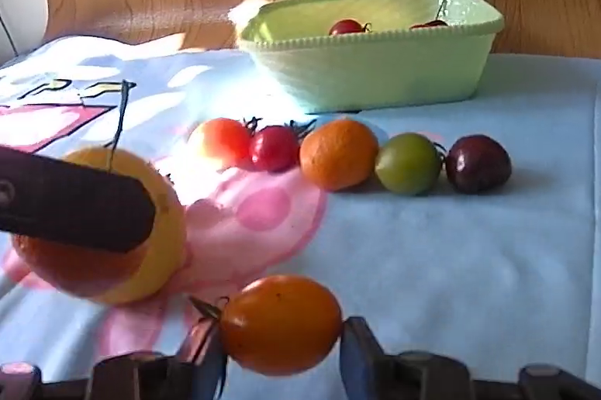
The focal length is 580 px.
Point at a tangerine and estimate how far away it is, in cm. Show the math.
Pixel: (340, 150)
Edge pixels: (301, 168), (377, 142)
Apparent size = sqrt((377 - 301)^2 + (168 - 142)^2) = 80 px
Actual size ≈ 3.9 cm
Distance = focal length * actual size / apparent size = 580 * 3.9 / 80 = 28.3 cm
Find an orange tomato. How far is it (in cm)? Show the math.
Pixel: (281, 325)
Edge pixels: (281, 275), (281, 375)
Apparent size = 375 - 275 = 100 px
Actual size ≈ 2.6 cm
Distance = focal length * actual size / apparent size = 580 * 2.6 / 100 = 15.1 cm
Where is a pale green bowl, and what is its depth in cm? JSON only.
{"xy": [384, 67], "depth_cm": 34.3}
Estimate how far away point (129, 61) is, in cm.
57.9
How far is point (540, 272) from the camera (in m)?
0.203
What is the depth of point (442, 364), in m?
0.093
